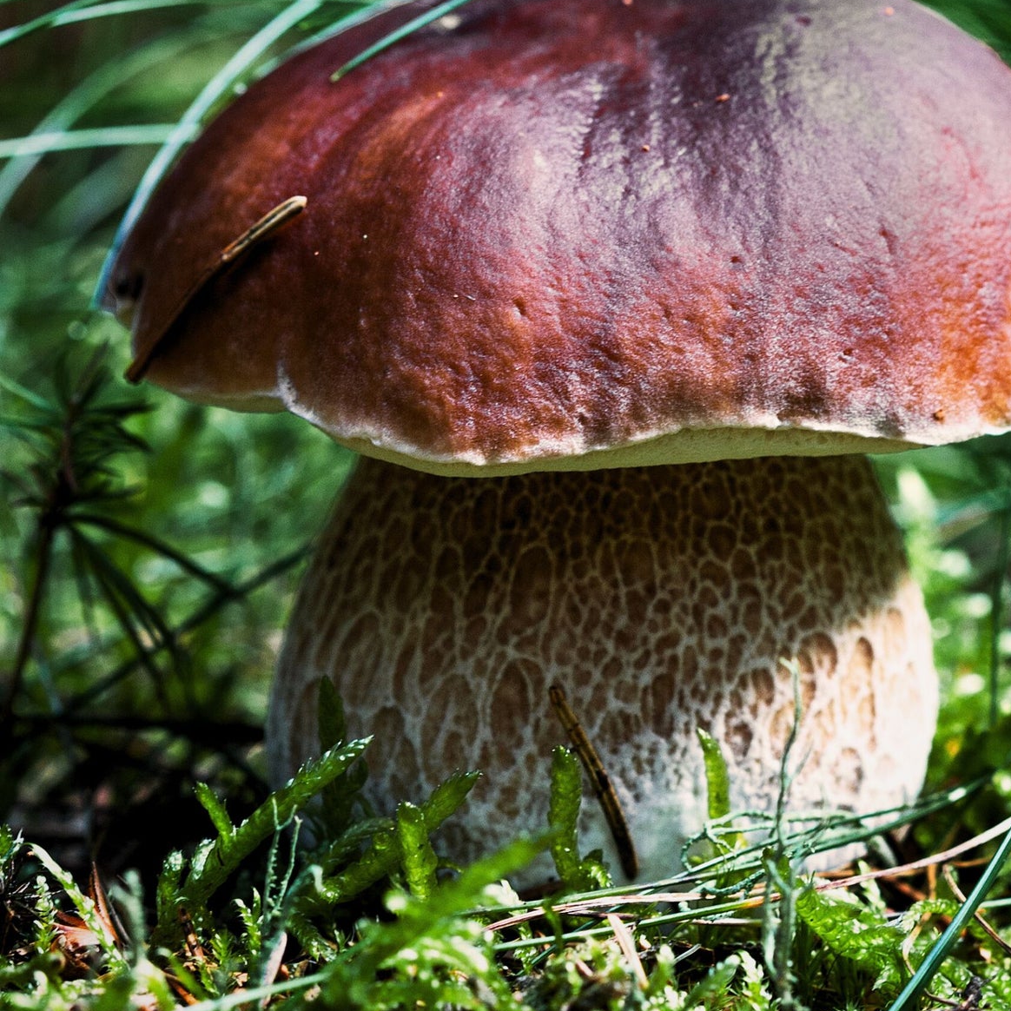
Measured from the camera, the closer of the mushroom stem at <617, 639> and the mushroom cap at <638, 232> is the mushroom cap.
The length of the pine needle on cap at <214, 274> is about 2.5 cm.
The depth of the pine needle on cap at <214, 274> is 18.3 cm.
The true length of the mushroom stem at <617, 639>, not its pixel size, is 7.1 cm.
